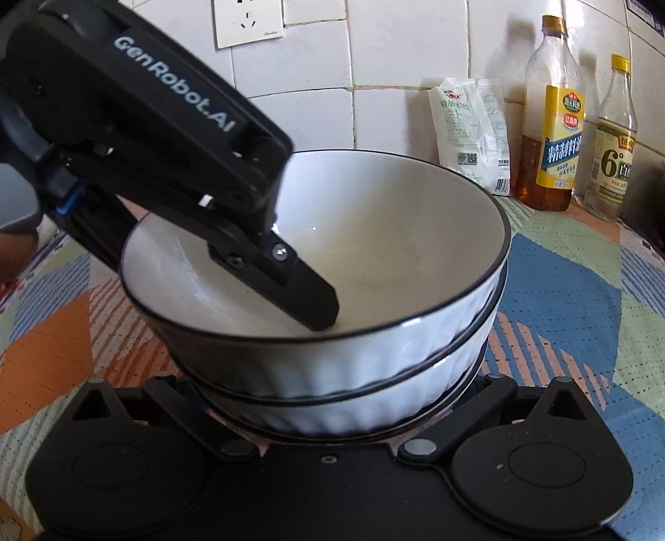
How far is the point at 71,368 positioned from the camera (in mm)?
161

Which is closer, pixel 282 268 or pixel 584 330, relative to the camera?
pixel 282 268

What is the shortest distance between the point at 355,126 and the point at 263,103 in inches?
4.84

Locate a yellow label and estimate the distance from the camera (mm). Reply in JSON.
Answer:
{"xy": [553, 125], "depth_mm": 243}

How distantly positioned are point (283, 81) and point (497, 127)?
10.52 inches

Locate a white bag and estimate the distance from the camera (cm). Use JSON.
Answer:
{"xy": [470, 133], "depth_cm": 28.8}

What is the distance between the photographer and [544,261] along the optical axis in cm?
22.1

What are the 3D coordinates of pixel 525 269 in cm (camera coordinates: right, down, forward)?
(16.2, -1.5, 21.6)

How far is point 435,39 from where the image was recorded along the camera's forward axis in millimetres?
266

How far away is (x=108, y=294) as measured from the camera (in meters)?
0.230

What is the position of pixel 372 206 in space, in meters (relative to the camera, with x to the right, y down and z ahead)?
(0.019, -0.036, 0.132)

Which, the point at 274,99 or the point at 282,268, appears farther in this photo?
the point at 274,99

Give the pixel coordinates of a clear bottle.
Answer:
(611, 142)

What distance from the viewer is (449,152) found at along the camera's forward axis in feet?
1.027

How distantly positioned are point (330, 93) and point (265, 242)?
335mm

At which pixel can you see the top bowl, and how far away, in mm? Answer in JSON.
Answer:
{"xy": [374, 217], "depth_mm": 133}

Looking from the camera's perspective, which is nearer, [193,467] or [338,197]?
[193,467]

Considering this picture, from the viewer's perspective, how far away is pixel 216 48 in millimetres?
289

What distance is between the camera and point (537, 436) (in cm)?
5.0

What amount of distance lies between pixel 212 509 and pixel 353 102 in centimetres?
39.9

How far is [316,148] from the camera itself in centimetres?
37.5
